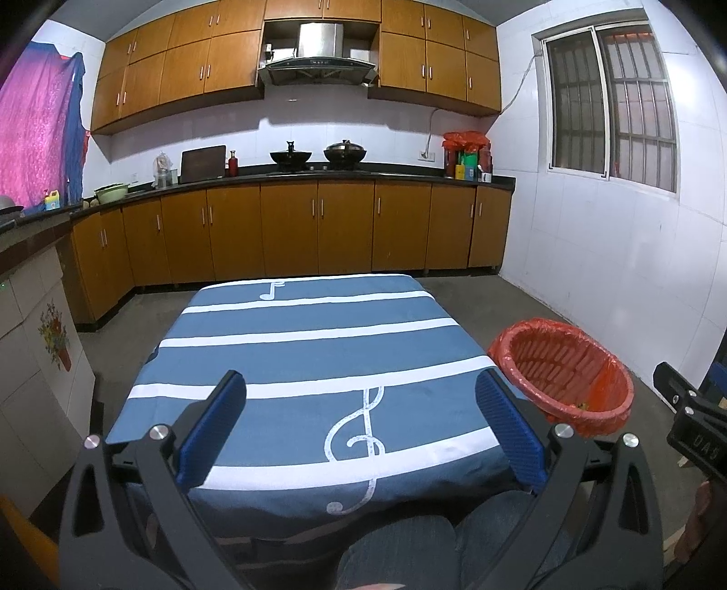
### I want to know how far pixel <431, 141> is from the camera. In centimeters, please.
219.8 centimeters

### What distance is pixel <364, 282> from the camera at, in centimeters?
67.0 centimeters

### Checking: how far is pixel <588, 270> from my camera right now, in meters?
1.329 meters

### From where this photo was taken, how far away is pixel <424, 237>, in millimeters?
1966 millimeters

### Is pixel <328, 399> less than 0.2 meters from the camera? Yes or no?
no

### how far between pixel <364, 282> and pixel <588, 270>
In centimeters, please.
156.7 centimeters

